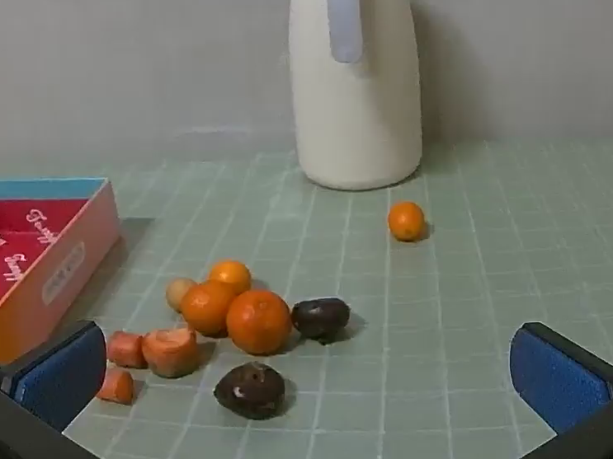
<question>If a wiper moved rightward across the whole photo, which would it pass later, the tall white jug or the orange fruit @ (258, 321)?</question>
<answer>the tall white jug</answer>
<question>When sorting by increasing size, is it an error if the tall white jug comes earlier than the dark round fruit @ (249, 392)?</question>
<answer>yes</answer>
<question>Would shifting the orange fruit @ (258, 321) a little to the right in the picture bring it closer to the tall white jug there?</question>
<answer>yes</answer>
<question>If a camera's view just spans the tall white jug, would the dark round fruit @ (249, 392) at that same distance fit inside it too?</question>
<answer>yes</answer>
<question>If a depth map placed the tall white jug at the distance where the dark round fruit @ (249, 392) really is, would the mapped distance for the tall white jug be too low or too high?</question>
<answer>too low</answer>
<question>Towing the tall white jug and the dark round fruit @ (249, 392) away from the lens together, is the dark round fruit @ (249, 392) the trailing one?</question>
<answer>yes</answer>
